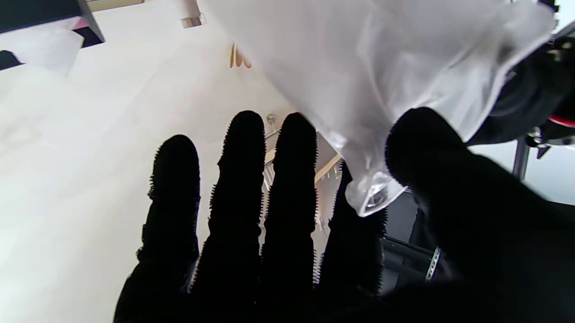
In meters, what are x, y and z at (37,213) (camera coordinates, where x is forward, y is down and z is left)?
(0.416, 0.092, 0.417)

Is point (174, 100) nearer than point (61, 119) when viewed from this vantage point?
No

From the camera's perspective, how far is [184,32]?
0.529 metres

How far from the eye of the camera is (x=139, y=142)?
0.505 metres

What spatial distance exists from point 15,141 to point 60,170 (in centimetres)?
7.5

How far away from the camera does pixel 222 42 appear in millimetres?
588

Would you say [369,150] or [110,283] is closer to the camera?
[369,150]

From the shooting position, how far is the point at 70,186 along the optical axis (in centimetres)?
44.2

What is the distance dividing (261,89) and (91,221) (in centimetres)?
49.0

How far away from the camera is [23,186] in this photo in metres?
0.399

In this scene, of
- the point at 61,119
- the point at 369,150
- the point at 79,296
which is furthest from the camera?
the point at 79,296

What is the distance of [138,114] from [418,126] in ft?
1.779

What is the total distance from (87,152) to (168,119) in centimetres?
16.1

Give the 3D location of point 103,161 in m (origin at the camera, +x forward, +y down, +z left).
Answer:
(0.470, 0.003, 0.337)

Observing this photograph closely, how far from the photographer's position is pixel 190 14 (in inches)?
20.94

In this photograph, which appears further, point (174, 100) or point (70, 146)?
point (174, 100)

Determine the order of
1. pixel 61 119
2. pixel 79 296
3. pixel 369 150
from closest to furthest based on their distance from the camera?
pixel 369 150 → pixel 61 119 → pixel 79 296

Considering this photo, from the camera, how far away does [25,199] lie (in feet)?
1.322

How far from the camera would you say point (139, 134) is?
50.3 centimetres

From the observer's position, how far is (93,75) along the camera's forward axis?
43.8 centimetres

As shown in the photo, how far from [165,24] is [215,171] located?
0.338 metres

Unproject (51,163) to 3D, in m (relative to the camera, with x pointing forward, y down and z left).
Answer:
(0.419, 0.006, 0.393)

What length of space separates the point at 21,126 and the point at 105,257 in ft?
0.920
